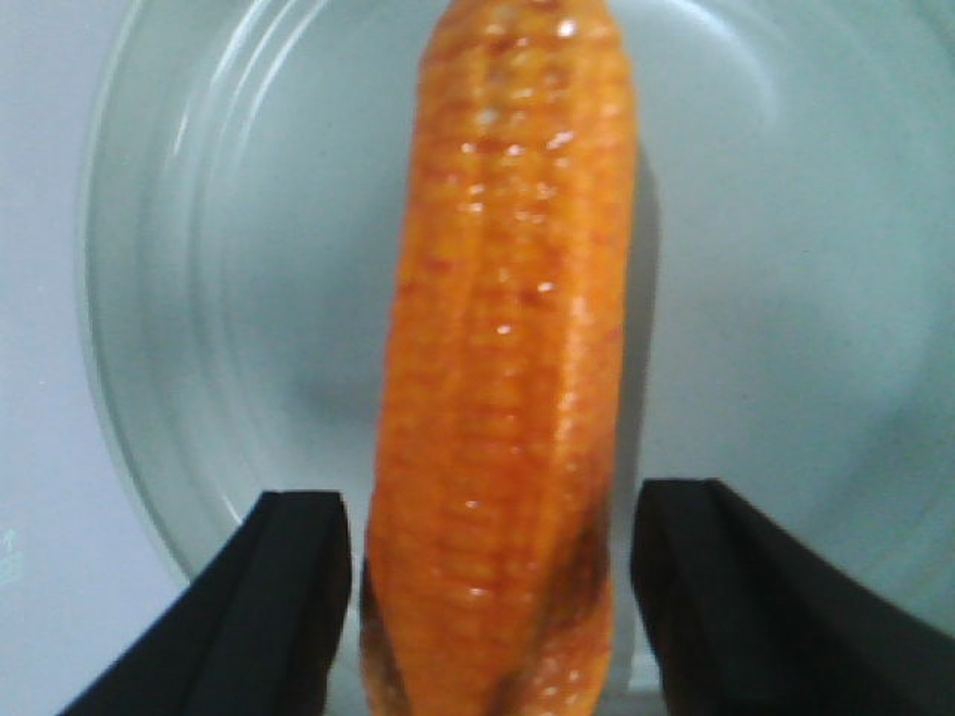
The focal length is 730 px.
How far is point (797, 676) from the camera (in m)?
0.077
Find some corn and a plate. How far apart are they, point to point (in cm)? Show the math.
Corn: at (502, 373), depth ≈ 11.4 cm
Plate: at (226, 299), depth ≈ 17.1 cm
Gap across the image ≈ 6.4 cm
Depth gap = 17.1 − 11.4 = 5.7 cm
Total distance = √(gap across the image² + depth gap²) = √(6.4² + 5.7²) = 8.6 cm
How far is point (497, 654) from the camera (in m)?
0.117
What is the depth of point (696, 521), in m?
0.104
